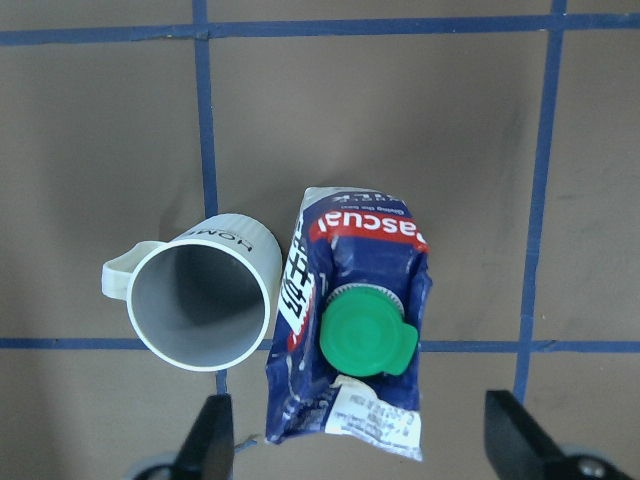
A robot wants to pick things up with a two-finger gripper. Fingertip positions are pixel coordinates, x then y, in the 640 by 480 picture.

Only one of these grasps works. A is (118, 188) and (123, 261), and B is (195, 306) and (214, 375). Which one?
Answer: B

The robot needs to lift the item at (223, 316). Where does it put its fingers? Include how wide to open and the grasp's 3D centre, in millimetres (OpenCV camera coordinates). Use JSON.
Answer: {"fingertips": [[208, 193], [209, 267]], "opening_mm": 47, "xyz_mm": [-72, -4, 286]}

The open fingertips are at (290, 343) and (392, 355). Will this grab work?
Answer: No

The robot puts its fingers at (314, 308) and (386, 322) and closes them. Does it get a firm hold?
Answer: No

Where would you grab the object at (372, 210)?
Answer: [[257, 305], [441, 320]]

